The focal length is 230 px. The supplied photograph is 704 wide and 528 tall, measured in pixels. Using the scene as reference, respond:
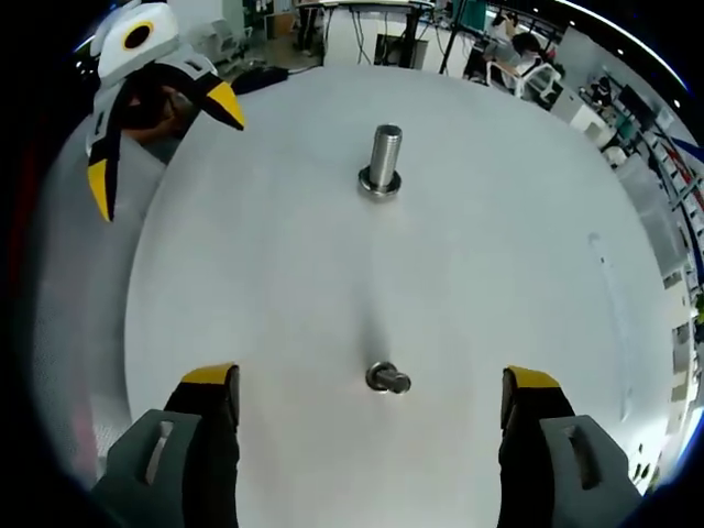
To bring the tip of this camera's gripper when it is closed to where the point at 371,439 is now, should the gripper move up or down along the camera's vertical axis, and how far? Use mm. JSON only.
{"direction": "down", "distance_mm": 51}

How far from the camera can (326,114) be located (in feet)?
0.833

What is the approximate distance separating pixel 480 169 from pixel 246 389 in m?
0.312

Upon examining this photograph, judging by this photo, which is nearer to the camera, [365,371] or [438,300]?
[365,371]

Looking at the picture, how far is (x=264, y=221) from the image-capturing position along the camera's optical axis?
183 millimetres

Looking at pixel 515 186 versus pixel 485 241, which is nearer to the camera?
pixel 485 241

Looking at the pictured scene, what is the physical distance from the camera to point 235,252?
0.170m

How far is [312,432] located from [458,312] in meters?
0.134

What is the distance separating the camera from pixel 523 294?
17.2 cm

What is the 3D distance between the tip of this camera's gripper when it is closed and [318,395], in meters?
0.038

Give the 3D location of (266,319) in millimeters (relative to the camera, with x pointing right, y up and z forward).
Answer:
(-65, -36, 152)

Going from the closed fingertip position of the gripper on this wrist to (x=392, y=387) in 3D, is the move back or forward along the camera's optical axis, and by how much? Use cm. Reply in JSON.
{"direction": "back", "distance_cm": 3.7}

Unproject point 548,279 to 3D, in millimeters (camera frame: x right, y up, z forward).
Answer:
(192, -13, 180)

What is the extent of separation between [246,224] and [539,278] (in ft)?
0.908

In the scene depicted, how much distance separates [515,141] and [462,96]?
14.4 cm

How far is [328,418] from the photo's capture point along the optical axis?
0.128 meters

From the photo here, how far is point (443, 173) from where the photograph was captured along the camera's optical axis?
0.221 m

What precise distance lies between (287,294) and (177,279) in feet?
0.348

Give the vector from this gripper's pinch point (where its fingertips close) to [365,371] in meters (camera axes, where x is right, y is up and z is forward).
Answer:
(0.000, -0.006, 0.017)

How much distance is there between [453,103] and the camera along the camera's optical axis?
0.995 feet

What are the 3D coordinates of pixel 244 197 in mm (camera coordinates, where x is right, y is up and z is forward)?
(-107, 65, 193)

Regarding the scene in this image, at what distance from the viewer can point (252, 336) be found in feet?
0.480

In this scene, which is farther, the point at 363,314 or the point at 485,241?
the point at 485,241

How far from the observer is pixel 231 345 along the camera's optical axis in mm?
142

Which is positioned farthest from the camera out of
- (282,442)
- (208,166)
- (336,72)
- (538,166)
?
(336,72)

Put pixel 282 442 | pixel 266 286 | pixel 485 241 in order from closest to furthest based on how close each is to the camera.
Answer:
pixel 282 442 → pixel 266 286 → pixel 485 241

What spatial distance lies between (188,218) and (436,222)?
235 millimetres
